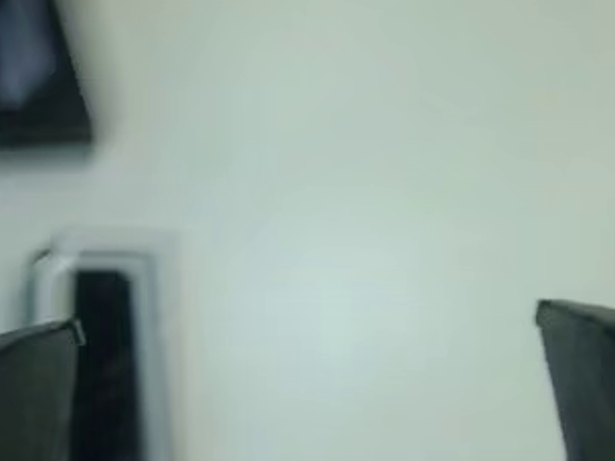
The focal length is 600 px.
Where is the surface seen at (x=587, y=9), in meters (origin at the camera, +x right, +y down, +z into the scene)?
(0.204, -0.158, 0.479)

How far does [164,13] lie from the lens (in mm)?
339

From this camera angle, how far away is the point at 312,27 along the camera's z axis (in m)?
0.372

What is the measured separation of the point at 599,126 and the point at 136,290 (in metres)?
0.331

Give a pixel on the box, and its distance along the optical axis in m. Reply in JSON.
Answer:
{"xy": [61, 286], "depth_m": 0.221}

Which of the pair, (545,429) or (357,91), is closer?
(545,429)

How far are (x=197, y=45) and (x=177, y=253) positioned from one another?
124 millimetres

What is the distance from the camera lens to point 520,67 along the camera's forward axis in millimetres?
420

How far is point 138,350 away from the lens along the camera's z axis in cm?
21.7

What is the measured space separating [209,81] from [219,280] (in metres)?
0.112

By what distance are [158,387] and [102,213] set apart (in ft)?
0.300

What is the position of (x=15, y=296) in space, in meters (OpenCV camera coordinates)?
(-0.115, 0.026, 0.234)

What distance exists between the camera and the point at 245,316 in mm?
265

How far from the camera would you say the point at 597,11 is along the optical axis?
482 millimetres

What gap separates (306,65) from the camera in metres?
0.355

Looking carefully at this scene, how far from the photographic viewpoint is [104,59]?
1.018 feet

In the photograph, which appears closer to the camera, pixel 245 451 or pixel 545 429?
pixel 245 451

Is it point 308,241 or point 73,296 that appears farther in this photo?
point 308,241
